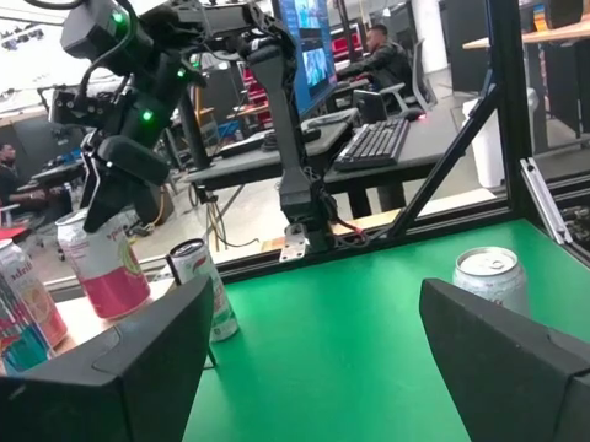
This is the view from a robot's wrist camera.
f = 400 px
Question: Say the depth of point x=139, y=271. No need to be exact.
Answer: 46 cm or so.

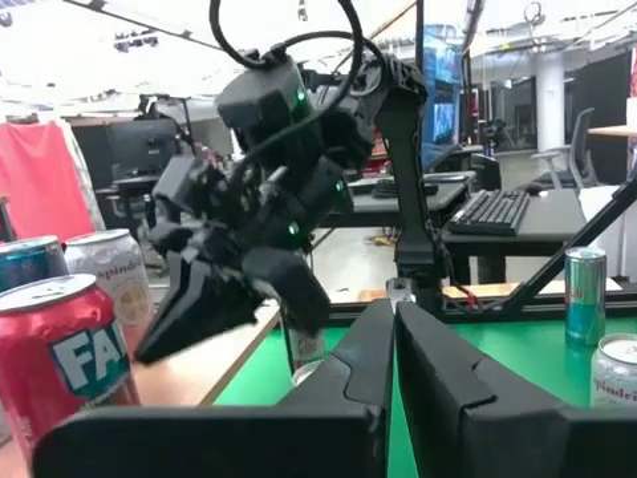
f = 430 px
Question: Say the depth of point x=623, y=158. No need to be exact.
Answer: 306 cm or so.

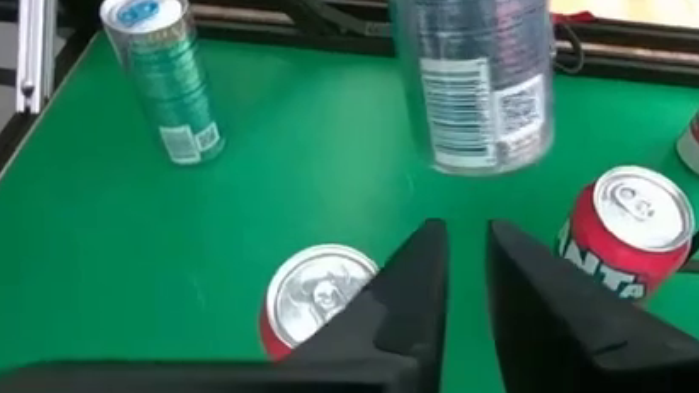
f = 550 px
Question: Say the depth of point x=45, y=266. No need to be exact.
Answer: 41 cm or so.

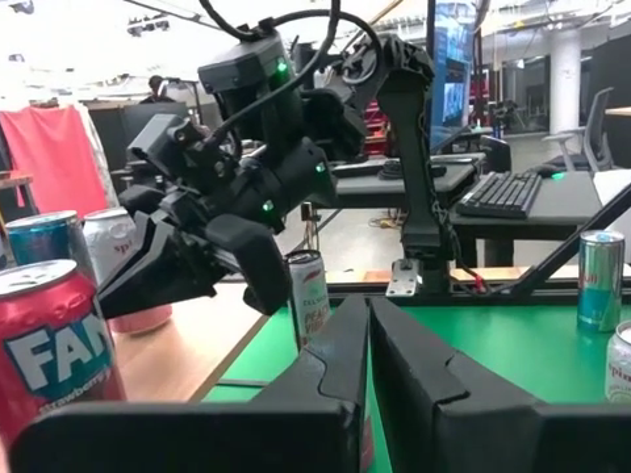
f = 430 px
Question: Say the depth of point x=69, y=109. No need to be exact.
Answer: 488 cm or so.

